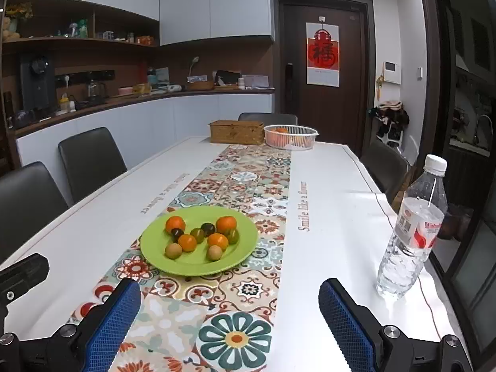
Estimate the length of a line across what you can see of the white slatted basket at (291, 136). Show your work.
Actual span ≈ 23.3 cm
Opposite edges: (264, 136), (315, 138)
Span in pixels = √((315 − 264)² + (138 − 136)²) = 51 px
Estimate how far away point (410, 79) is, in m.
1.451
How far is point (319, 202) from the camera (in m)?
0.599
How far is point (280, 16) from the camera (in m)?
1.733
